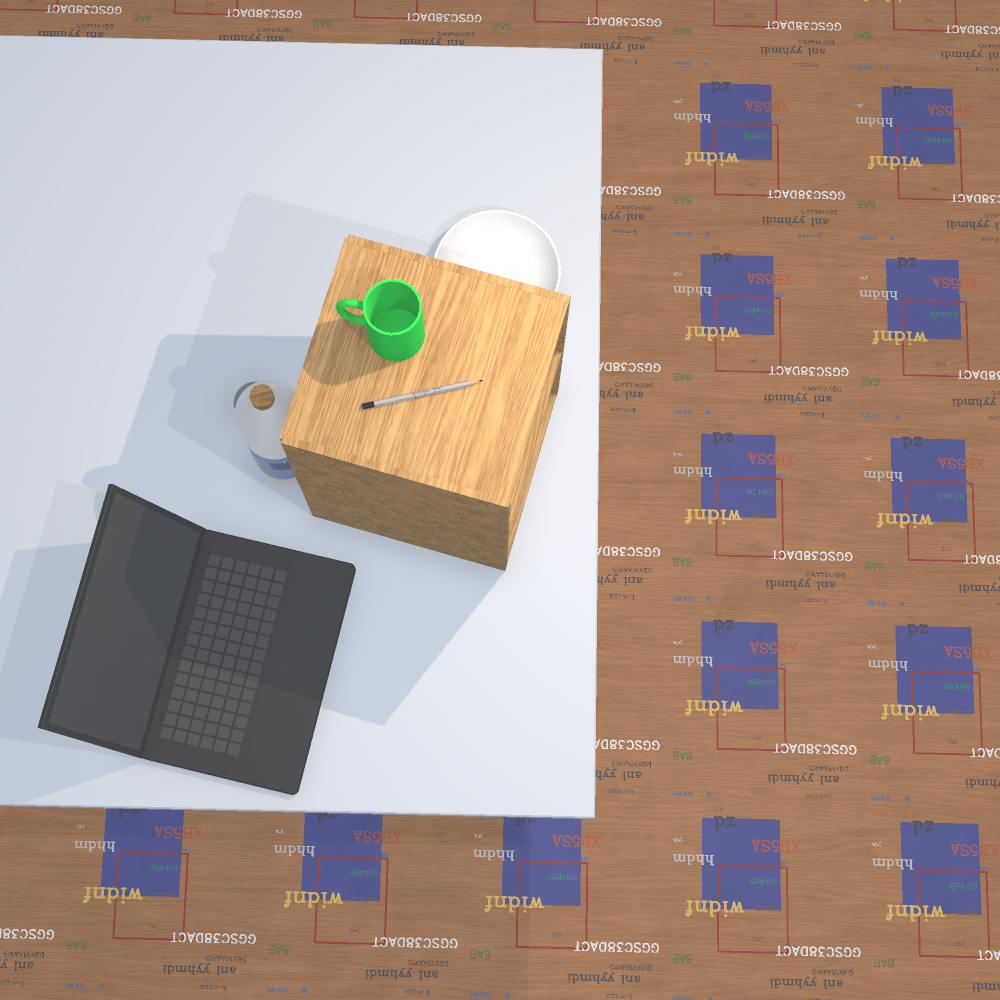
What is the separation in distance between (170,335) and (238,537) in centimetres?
31.9

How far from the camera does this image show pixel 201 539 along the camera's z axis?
258.0cm

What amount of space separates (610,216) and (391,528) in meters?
1.099

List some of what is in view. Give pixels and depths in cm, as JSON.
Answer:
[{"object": "laptop", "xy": [197, 647], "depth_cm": 255.0}, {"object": "bottle", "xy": [265, 427], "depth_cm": 236.1}]

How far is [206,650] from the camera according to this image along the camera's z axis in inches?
100.35

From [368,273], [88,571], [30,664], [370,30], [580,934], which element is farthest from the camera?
[370,30]

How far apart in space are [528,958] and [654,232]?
1317 millimetres

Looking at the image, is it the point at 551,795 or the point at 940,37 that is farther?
the point at 940,37

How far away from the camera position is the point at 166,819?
3.154m

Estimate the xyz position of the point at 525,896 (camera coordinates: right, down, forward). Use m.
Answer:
(0.043, 0.672, 3.130)

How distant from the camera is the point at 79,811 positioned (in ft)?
10.356

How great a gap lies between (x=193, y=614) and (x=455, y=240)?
65.2cm

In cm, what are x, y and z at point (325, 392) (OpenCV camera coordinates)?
(-21.0, -12.9, 221.8)

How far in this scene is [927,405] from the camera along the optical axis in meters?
3.325

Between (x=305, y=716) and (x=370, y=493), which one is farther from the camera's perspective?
(x=305, y=716)

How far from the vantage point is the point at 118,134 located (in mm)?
2730

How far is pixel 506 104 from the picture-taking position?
9.002ft

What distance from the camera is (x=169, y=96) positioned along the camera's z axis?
274.3cm
